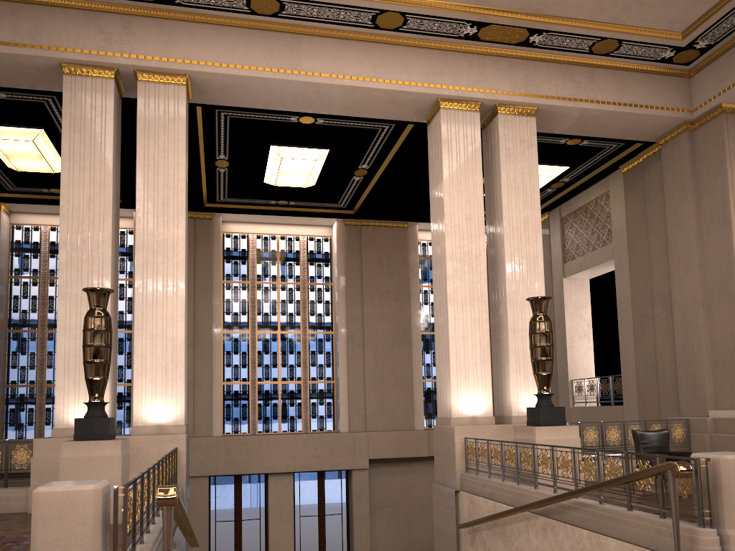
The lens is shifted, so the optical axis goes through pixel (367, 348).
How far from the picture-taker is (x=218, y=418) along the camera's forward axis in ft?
51.6

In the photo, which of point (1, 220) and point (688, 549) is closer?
point (688, 549)

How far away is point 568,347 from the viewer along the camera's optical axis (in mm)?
15891

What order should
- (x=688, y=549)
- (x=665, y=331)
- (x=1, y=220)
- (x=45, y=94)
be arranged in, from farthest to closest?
(x=1, y=220) → (x=665, y=331) → (x=45, y=94) → (x=688, y=549)

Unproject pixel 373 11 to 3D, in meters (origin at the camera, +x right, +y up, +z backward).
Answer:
(0.09, 5.09, -9.54)

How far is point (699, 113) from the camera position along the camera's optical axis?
11278mm

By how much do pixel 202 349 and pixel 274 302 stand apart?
236 centimetres

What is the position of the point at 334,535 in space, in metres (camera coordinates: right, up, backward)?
(-0.85, -4.80, -16.19)

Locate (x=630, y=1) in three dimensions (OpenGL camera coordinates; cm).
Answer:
(399, 526, -960)

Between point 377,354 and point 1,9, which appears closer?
point 1,9

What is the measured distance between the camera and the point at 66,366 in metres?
8.78

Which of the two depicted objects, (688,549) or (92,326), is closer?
(688,549)

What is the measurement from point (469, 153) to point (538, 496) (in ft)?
19.5

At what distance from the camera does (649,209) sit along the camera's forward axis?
12757mm

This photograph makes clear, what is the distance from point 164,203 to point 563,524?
6.97 meters

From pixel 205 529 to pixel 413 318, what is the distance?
7522mm

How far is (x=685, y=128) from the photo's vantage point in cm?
1157

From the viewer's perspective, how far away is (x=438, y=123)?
10598 mm

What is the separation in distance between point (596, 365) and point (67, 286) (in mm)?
15038

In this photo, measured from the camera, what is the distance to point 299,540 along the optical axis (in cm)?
1601

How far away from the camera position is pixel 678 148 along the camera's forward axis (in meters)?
11.8

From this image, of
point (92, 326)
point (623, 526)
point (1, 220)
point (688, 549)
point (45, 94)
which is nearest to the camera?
point (688, 549)

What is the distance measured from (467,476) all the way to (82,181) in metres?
7.03
